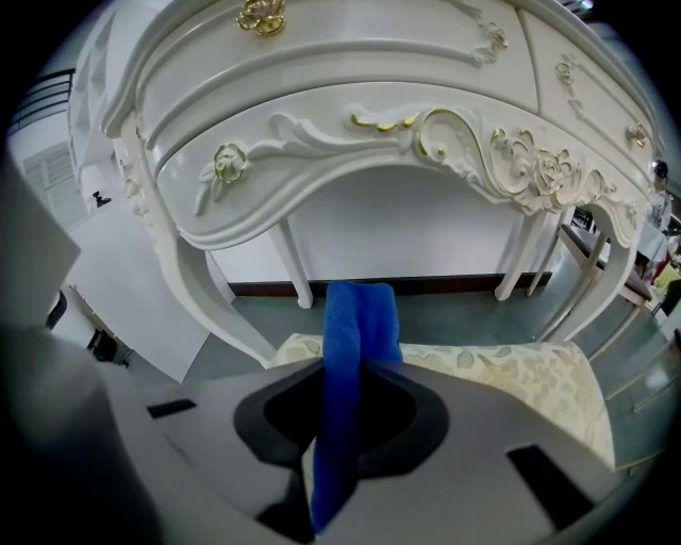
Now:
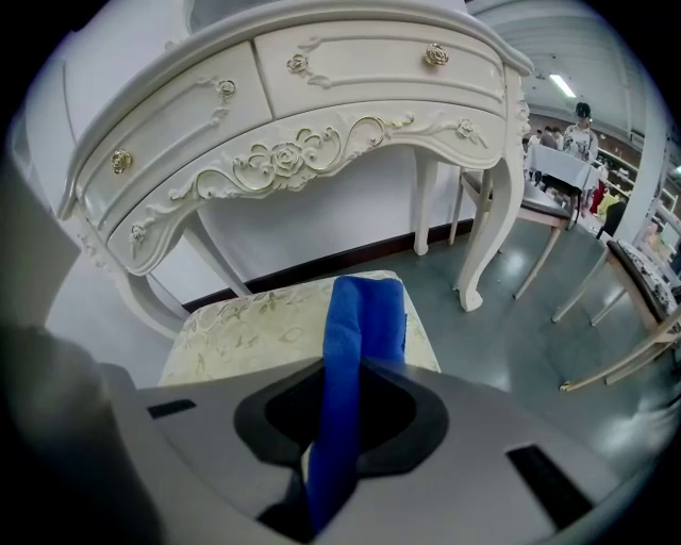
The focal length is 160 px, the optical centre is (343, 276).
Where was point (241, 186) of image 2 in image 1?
[488, 171]
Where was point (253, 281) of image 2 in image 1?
[318, 282]
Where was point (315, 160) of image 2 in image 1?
[560, 190]
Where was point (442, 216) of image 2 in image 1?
[529, 263]
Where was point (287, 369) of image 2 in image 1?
on the gripper
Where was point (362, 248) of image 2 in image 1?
[445, 278]
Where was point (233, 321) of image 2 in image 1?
hidden
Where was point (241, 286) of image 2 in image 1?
[304, 284]
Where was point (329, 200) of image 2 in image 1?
[433, 217]
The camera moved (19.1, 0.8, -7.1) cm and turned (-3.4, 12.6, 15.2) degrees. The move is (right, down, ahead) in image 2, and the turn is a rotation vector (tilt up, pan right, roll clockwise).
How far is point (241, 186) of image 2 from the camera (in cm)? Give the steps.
Same point in image 1: (488, 171)
Lens distortion: too large to triangulate
Estimated depth ≈ 16.6 cm
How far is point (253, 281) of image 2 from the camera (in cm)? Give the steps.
Same point in image 1: (318, 282)
Lens distortion: too large to triangulate
Estimated depth ≈ 77.1 cm
